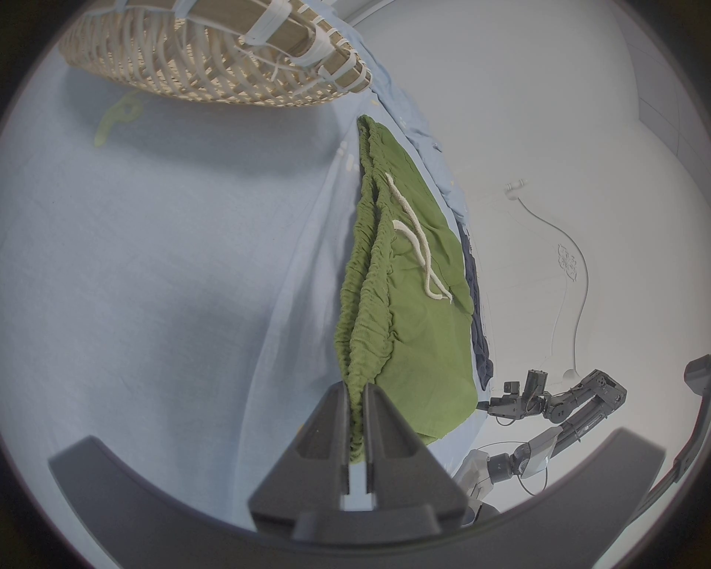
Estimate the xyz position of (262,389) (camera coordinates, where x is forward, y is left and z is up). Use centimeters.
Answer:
(7.9, 4.4, -4.9)

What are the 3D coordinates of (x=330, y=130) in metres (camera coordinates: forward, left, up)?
(0.174, 0.027, 0.168)

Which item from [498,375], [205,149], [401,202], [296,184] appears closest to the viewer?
[205,149]

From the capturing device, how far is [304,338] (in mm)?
105

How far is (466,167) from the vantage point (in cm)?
148.7

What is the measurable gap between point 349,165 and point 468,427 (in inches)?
23.15

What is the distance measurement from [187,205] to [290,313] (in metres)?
0.076

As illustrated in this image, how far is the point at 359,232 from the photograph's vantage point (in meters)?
0.143

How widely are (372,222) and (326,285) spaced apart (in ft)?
0.215

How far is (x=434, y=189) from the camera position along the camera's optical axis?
63.3cm

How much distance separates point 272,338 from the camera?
90 mm

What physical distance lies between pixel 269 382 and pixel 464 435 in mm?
472

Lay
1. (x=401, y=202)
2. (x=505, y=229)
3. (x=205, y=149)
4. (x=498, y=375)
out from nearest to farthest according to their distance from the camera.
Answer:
(x=205, y=149)
(x=401, y=202)
(x=498, y=375)
(x=505, y=229)

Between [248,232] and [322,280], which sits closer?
[248,232]

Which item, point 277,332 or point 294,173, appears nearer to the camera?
point 277,332

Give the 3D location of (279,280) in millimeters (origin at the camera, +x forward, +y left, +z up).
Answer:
(101, 41, 3)

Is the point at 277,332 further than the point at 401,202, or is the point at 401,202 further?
the point at 401,202

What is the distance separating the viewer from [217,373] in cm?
6.6

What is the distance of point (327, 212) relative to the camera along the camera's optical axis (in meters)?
0.142

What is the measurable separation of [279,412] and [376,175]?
0.677ft

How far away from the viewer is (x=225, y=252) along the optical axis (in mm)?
80

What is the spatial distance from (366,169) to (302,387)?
0.202 metres

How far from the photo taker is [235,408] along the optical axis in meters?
0.066
